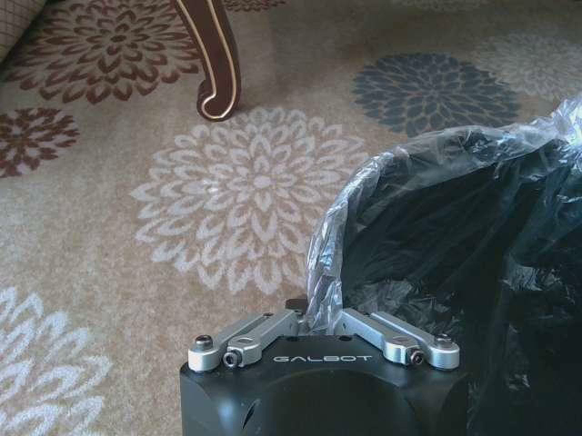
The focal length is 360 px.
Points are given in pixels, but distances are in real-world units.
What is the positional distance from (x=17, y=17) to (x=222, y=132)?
24.29 inches

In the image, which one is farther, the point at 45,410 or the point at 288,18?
the point at 288,18

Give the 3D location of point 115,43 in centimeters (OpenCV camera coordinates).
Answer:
(-47.7, -48.5, 95.4)

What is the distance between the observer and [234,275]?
53.6 cm

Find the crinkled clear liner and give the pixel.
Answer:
[332, 245]

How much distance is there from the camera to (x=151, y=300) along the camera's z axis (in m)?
0.510

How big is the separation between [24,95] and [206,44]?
0.488m

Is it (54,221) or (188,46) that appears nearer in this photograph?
(54,221)

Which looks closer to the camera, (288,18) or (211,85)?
(211,85)

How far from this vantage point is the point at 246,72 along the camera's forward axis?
0.877 meters

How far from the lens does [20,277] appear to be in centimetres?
53.0

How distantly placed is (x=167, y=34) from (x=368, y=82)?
578mm

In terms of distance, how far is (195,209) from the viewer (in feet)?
2.011

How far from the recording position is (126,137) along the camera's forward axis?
0.723 m

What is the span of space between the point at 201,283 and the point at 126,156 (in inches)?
12.98

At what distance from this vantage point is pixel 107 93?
81.6 cm

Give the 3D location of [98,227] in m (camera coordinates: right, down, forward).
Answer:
(-0.319, 0.007, 0.586)

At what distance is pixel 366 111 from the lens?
30.88 inches
